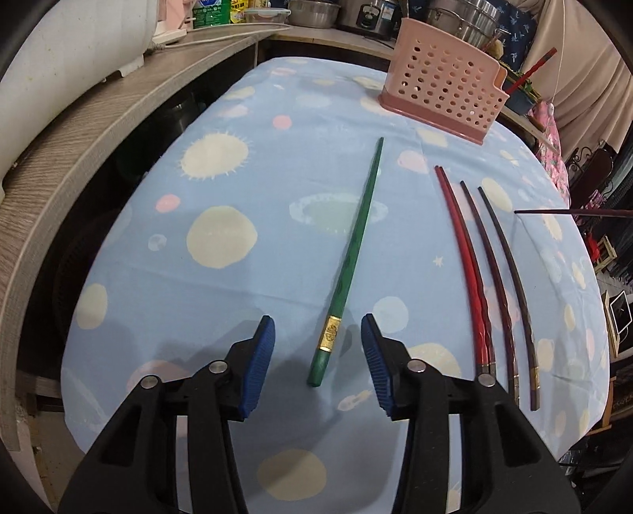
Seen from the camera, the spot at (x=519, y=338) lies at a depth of 14.1 centimeters.
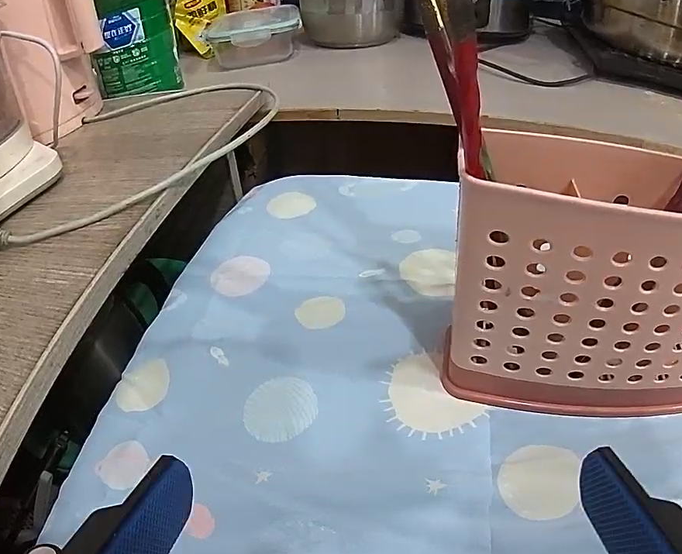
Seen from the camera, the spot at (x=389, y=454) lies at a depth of 25.0 centimeters.
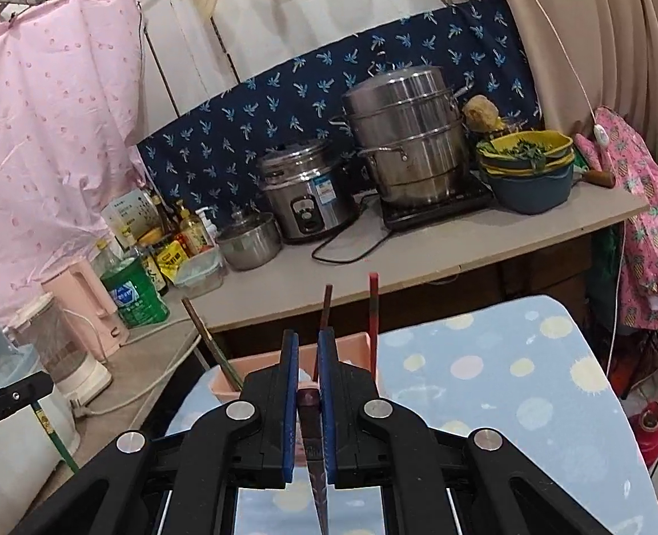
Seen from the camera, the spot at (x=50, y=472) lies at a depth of 37.0 centimeters.
